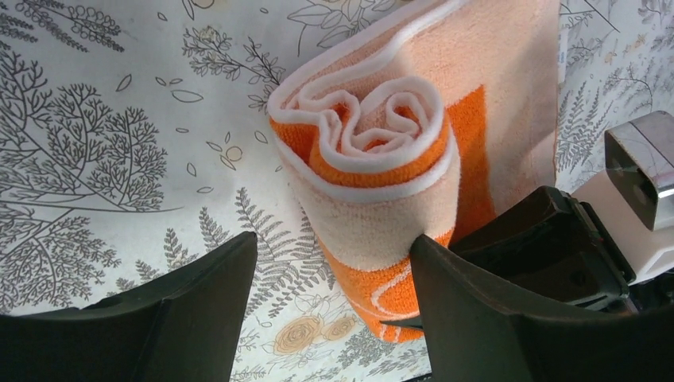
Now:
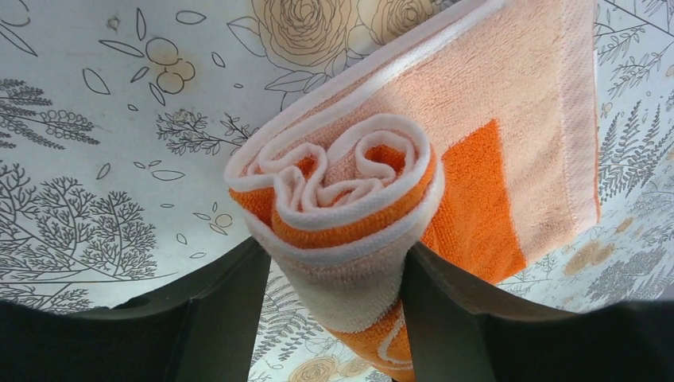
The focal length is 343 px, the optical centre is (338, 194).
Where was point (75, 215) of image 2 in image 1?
[88, 129]
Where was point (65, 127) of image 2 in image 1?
[92, 27]
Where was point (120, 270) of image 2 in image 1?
[126, 198]
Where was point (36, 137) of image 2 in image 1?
[60, 33]
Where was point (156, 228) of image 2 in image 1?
[168, 154]
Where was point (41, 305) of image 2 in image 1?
[38, 233]
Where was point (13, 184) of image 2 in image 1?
[29, 84]
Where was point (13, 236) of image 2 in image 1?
[19, 146]
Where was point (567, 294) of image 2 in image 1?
hidden
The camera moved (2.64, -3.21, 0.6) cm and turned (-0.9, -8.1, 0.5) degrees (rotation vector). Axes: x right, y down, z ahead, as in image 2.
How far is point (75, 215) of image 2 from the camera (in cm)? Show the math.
Match in image 1: (88, 129)
Lens distortion: small
With the camera's turn undone = (88, 129) rotated by (0.9, 8.1, -0.5) degrees = (155, 131)
Parallax in y = 131 − 215 = -84 px
Pixels from centre = 131 − 194 = -63 px
Depth = (focal length × move down − pixels from centre × move ahead) ÷ parallax = (343 × (-3.21) − (-63) × 0.6) ÷ (-84) = (-1101.03 − (-37.8)) ÷ (-84) = -1063.23 ÷ (-84) = 12.7 cm
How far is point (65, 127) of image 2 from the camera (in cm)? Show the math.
Match in image 1: (92, 27)
Lens distortion: small
With the camera's turn undone = (92, 27) rotated by (0.9, 8.1, -0.5) degrees = (156, 36)
Parallax in x = 156 − 65 = 91 px
Pixels from centre = 156 − 338 = -182 px
Depth = (focal length × move right − pixels from centre × move ahead) ÷ parallax = (343 × 2.64 − (-182) × 0.6) ÷ 91 = (905.52 − (-109.2)) ÷ 91 = 1014.72 ÷ 91 = 11.2 cm
